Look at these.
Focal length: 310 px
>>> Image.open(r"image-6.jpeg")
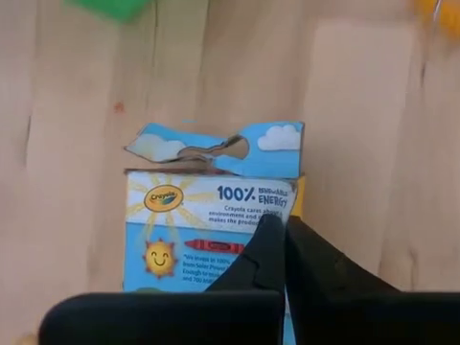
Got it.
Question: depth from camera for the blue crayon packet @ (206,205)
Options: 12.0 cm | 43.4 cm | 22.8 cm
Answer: 12.0 cm

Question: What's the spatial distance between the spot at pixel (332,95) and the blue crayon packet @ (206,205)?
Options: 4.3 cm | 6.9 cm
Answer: 6.9 cm

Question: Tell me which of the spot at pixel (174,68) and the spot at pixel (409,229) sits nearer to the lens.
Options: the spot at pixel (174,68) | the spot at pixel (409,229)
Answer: the spot at pixel (409,229)

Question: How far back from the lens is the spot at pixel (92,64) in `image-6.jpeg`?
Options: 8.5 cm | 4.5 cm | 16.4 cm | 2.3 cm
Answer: 16.4 cm

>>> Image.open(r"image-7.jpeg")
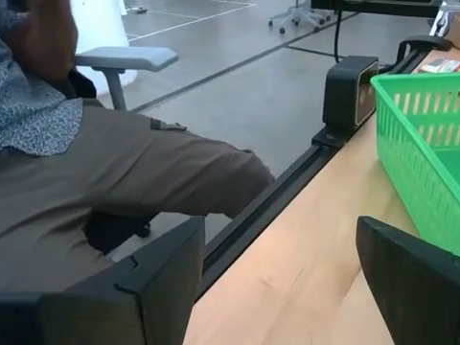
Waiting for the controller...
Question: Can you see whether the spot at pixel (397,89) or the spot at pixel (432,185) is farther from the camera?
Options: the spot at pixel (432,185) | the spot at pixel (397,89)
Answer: the spot at pixel (397,89)

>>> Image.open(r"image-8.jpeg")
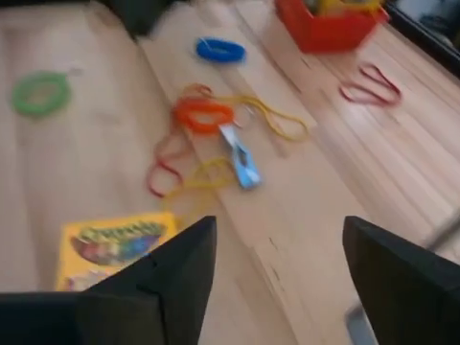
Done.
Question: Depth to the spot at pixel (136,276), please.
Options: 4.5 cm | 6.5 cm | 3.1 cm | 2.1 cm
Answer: 6.5 cm

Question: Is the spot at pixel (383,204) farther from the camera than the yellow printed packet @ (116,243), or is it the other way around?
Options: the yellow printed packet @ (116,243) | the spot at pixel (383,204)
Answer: the spot at pixel (383,204)

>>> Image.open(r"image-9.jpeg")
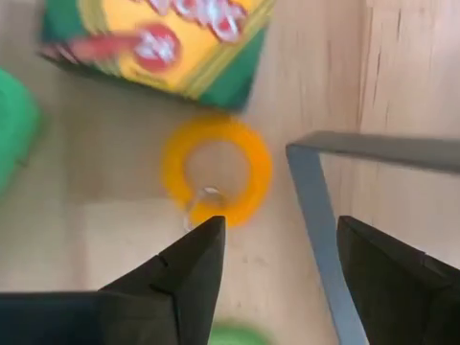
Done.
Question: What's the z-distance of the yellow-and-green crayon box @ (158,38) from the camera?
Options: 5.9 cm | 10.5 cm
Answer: 10.5 cm

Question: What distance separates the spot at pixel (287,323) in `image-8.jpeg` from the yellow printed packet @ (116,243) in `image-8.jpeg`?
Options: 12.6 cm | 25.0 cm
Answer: 12.6 cm

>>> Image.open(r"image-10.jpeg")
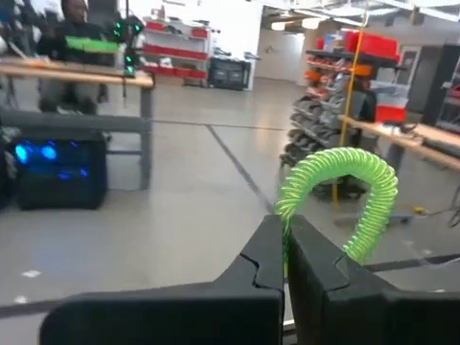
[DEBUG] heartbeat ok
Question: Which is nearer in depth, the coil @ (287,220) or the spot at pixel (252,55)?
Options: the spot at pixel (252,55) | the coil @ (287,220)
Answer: the coil @ (287,220)

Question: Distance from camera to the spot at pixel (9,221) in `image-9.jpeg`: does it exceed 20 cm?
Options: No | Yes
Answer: No

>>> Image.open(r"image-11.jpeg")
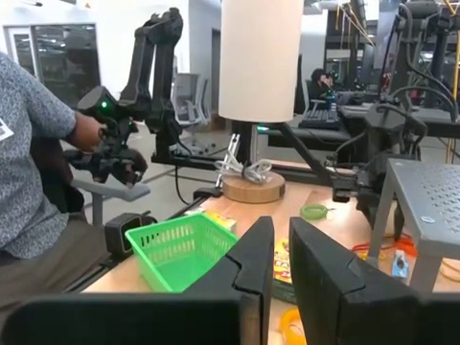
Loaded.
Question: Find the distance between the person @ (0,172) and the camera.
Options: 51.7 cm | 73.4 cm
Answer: 73.4 cm

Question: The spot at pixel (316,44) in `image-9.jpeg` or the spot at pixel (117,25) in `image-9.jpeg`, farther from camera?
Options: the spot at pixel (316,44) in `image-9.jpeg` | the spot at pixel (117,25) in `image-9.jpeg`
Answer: the spot at pixel (316,44) in `image-9.jpeg`

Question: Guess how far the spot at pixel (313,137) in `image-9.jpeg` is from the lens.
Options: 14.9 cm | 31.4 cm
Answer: 14.9 cm

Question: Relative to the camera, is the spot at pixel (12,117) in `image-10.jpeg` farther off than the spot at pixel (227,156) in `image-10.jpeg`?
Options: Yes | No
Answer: No

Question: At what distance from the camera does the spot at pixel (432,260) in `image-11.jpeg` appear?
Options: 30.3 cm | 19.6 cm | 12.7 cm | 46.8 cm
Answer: 19.6 cm

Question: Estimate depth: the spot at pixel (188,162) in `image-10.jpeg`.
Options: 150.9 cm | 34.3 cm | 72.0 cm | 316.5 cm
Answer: 316.5 cm

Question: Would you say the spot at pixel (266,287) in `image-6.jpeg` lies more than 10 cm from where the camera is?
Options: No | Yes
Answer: No

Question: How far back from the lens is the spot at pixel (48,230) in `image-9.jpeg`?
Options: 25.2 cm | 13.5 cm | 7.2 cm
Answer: 13.5 cm

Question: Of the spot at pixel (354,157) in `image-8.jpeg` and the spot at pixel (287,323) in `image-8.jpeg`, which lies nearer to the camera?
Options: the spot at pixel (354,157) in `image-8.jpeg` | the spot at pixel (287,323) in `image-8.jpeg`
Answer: the spot at pixel (287,323) in `image-8.jpeg`

